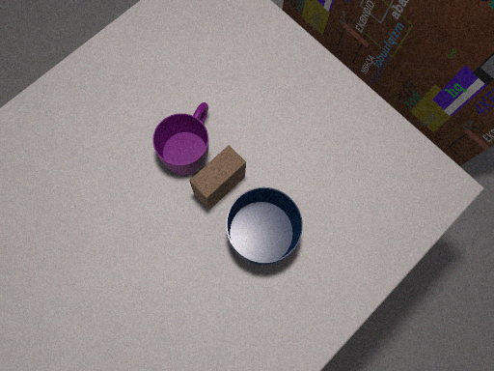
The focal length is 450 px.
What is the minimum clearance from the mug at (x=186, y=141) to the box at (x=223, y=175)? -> 0.6 inches.
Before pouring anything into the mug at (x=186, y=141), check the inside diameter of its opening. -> 2.8 inches.
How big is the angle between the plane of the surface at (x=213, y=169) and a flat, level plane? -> 0 degrees.
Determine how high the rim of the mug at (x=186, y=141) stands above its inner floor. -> 2.2 inches.
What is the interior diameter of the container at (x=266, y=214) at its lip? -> 3.7 inches.
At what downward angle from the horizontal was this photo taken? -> 75 degrees.
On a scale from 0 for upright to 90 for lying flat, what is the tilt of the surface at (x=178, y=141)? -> 90 degrees.
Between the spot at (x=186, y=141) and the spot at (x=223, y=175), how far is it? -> 4.4 inches.
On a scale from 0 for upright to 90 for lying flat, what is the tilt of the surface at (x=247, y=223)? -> 90 degrees.
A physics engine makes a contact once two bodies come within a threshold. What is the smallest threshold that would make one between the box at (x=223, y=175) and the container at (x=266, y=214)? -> 1.0 inches.
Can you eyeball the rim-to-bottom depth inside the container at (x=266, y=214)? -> 2.5 inches.
